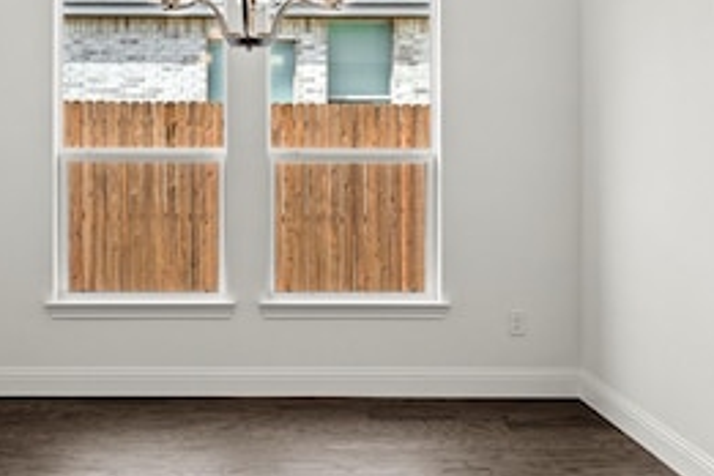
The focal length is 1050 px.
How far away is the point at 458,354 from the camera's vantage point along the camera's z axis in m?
5.00

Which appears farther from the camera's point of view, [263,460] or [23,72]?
[23,72]

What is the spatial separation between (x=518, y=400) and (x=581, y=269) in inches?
26.3

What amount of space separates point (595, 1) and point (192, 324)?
2.32 meters

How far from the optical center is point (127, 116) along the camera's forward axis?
484cm

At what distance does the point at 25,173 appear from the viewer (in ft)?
15.4

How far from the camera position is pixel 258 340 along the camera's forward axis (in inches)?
194

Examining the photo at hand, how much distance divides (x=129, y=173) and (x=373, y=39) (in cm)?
132

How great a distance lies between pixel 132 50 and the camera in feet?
15.8

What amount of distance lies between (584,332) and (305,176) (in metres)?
1.46

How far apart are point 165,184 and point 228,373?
0.93 m

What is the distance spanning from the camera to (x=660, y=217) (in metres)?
4.03

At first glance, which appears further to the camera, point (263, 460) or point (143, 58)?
point (143, 58)

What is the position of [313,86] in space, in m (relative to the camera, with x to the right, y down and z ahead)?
(-0.21, -0.72, 4.94)

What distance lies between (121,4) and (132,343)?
1.59 meters

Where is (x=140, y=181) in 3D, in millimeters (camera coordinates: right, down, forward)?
(-1025, -265, 4882)

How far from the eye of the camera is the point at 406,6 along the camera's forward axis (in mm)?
4911

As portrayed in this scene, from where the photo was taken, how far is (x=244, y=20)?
3.10 m

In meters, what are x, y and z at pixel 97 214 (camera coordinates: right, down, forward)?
(-1.23, -0.11, 4.87)

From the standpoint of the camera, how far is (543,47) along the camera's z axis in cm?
489

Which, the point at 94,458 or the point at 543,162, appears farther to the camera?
the point at 543,162
